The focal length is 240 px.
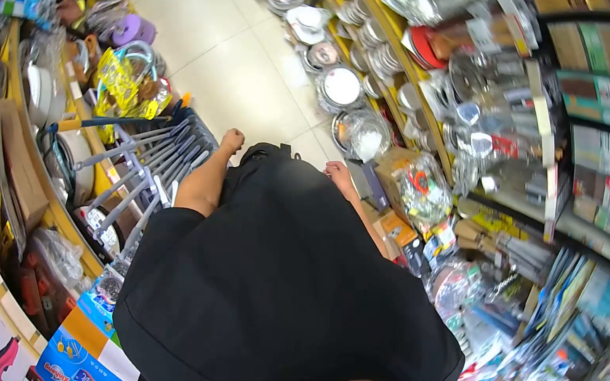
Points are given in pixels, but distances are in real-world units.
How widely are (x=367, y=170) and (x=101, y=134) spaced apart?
50.08 inches

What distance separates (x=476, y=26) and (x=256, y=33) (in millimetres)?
1201

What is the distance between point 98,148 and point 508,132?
1.392 m

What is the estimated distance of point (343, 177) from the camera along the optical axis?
0.659 meters

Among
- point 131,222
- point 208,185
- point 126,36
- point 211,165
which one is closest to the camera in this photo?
point 208,185

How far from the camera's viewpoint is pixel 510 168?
0.667 meters

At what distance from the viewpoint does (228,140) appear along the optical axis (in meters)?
0.602

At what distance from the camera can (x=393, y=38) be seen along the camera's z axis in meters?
0.752

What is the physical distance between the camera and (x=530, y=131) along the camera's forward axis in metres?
0.470

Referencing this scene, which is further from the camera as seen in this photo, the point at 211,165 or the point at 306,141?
the point at 306,141

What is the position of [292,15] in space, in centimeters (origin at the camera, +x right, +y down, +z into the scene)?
(-7.2, -97.0, 107.5)

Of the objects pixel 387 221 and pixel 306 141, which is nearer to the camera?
pixel 387 221

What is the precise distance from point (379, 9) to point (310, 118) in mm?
800

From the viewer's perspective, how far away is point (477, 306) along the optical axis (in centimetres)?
90.2

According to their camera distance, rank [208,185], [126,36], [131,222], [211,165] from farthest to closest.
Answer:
[126,36] → [131,222] → [211,165] → [208,185]

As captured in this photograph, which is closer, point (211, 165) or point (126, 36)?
point (211, 165)

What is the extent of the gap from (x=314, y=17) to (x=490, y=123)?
0.994 metres

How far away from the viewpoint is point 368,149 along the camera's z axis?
128.2 cm

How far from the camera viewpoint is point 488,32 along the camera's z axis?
16.67 inches

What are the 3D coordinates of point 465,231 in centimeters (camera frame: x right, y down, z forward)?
(76.4, 18.9, 94.9)

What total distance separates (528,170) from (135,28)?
6.295 ft

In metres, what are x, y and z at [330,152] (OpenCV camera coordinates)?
(0.154, -0.230, 1.438)

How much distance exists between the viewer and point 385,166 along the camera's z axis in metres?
1.196
